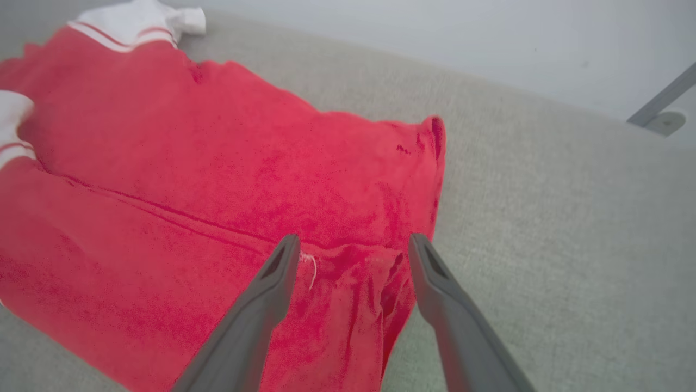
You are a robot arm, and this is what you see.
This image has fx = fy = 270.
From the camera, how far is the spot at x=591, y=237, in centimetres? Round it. Roughly 18 cm.
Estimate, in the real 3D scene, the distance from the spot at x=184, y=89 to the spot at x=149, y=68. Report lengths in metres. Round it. Around 0.05 m, point to point.
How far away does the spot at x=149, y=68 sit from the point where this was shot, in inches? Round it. Maybe 9 in.
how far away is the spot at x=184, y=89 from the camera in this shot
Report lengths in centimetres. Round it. Estimated at 23 cm.
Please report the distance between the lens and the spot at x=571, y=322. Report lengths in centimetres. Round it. It's 16 cm away.
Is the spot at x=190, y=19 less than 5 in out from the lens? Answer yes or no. no
